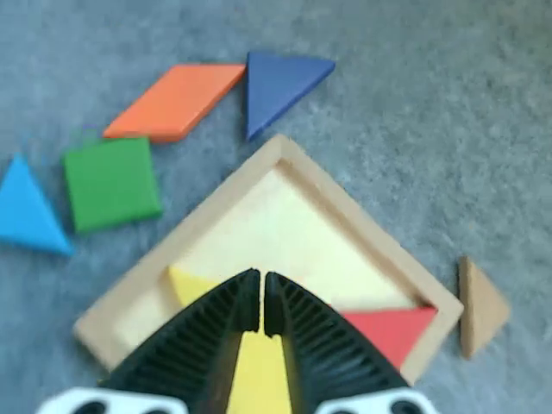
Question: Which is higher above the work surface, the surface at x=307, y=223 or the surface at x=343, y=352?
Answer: The one that's higher is the surface at x=343, y=352.

